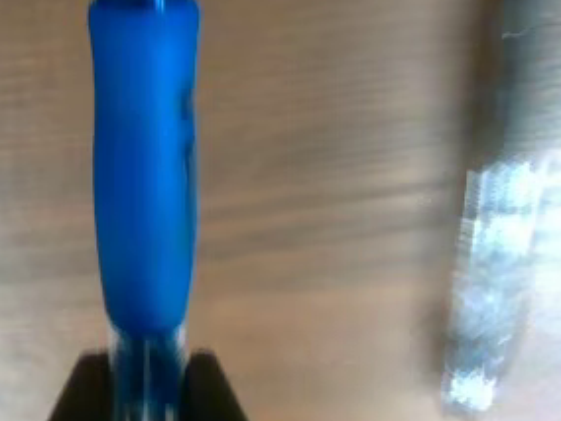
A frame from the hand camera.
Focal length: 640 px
1. The surface at <28, 207> is how far from the camera?
[A] 14.7 cm
[B] 22.6 cm
A
2. Give me the depth of the surface at <502, 398>.
[A] 41.2 cm
[B] 21.2 cm
[C] 80.3 cm
B
3. Which object, the surface at <67, 372> or the surface at <441, 117>, has more distance to the camera?
[A] the surface at <67, 372>
[B] the surface at <441, 117>
A
4. Which has the larger depth value, the surface at <376, 284> or the surface at <225, 158>?
[A] the surface at <376, 284>
[B] the surface at <225, 158>
A
5. Could you estimate how far the surface at <359, 398> is from the camera?
[A] 30.2 cm
[B] 20.2 cm
[C] 9.0 cm
[D] 13.5 cm
B
6. Measure the surface at <441, 117> to the surface at <502, 398>, straight line.
[A] 5.5 cm
[B] 3.0 cm
[C] 18.6 cm
[D] 10.1 cm
D
7. What's the spatial distance between the surface at <359, 398> and the surface at <67, 372>?
[A] 23.9 cm
[B] 8.6 cm
[C] 14.4 cm
B
